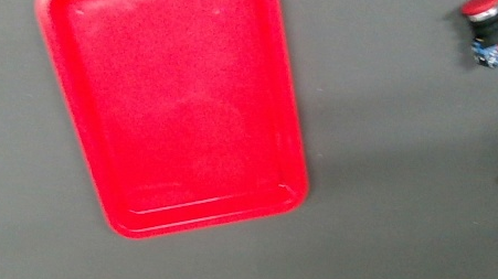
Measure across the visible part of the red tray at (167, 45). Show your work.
Real size ≈ 26.4 cm
Edge pixels: (71, 114), (288, 66)
Size in pixels = √((288 − 71)² + (114 − 66)²) = 222 px
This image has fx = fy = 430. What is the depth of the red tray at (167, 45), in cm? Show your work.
Distance = focal length × real size ÷ size in pixels = 430 × 26.4 ÷ 222 = 51.1 cm
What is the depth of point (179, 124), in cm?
54.3
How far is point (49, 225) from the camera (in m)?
0.588
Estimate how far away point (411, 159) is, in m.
0.557
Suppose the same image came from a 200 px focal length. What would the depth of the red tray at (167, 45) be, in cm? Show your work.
Distance = focal length × real size ÷ size in pixels = 200 × 26.4 ÷ 222 = 23.8 cm
